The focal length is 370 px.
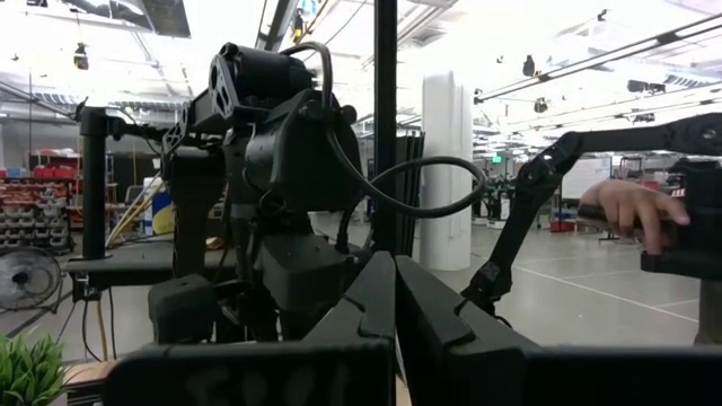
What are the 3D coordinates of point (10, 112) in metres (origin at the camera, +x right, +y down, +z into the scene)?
(-4.144, -1.104, 4.245)

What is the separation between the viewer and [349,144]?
0.246 m

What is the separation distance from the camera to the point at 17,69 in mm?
4267

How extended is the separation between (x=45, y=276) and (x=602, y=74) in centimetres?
662.5

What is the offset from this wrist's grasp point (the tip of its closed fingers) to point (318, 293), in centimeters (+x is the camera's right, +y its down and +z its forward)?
(-4.1, 4.1, 14.2)

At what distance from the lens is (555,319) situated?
288.8cm

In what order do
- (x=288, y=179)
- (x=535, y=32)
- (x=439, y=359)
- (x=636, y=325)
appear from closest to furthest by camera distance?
(x=439, y=359), (x=288, y=179), (x=636, y=325), (x=535, y=32)

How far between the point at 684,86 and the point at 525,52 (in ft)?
7.077

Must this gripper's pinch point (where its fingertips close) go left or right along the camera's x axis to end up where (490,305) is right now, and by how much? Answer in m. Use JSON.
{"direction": "right", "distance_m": 0.270}

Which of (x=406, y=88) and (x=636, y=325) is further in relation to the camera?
(x=406, y=88)

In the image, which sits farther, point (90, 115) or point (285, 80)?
point (90, 115)

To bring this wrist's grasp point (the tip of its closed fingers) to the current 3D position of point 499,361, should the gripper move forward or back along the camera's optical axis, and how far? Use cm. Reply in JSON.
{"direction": "back", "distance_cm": 6.6}

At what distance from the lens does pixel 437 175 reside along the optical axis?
13.958 ft

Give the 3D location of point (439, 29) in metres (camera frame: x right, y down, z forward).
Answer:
(0.824, -1.937, 3.987)

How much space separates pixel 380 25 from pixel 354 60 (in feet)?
14.225

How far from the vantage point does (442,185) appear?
421.3 centimetres

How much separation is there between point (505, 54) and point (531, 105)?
0.959m

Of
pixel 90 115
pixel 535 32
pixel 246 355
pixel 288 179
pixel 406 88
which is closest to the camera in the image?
pixel 246 355

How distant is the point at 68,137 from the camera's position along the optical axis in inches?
179.89

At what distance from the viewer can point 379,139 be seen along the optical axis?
679 mm

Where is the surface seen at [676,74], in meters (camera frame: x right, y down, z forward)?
(3.940, -1.659, 4.563)

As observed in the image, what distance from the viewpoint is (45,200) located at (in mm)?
4382

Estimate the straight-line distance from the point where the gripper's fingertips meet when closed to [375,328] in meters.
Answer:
0.047

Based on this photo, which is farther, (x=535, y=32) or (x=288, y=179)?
(x=535, y=32)

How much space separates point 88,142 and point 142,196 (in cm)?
27.4

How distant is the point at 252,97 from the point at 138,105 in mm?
5317

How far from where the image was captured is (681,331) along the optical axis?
8.875 feet
